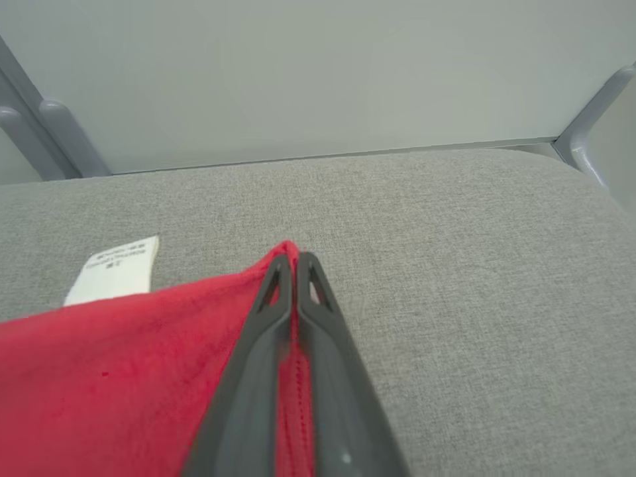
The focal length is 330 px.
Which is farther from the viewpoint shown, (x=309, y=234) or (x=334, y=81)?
(x=334, y=81)

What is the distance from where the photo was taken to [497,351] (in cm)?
17.5

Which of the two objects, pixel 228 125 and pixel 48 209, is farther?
pixel 228 125

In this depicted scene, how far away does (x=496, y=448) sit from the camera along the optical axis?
0.15 meters

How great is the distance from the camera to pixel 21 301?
15.4 centimetres

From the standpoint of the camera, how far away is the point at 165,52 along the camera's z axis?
40.7cm

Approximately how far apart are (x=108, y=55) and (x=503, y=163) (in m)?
0.47

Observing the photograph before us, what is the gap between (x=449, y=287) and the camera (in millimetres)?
192

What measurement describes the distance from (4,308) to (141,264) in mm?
72

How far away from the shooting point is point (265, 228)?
19.9cm

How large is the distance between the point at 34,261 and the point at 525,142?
0.82m

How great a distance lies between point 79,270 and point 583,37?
71.0cm

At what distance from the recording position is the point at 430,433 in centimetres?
15.0

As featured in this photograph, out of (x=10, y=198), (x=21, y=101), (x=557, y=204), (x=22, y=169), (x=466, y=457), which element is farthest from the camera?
(x=22, y=169)

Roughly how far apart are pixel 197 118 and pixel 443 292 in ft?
1.52

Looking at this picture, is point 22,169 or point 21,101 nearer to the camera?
point 21,101

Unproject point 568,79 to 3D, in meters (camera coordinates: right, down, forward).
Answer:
(0.422, -0.269, 0.580)

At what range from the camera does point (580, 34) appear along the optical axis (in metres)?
0.51

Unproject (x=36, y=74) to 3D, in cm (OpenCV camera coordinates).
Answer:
(-37.8, -22.2, 39.1)

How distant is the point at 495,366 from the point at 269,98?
460mm

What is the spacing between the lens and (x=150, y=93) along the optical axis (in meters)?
0.45

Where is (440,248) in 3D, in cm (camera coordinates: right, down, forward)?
(7.3, 0.6, 20.6)

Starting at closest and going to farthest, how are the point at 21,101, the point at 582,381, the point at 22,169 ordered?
the point at 582,381, the point at 21,101, the point at 22,169
